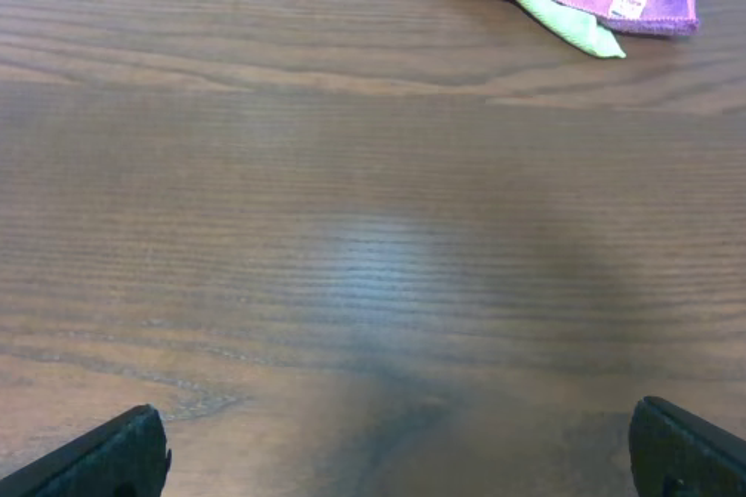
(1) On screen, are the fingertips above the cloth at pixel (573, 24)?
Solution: no
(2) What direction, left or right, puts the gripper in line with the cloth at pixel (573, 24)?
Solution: right
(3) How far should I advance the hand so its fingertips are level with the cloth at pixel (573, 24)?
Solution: around 0.277 metres
